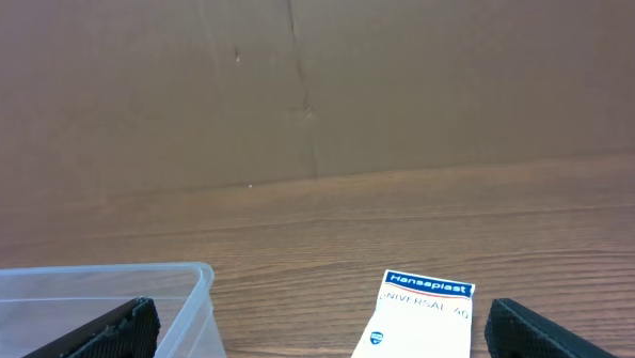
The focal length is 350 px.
- the white Hansaplast box at 418,328 horizontal offset from tool tip: right: 3 inches
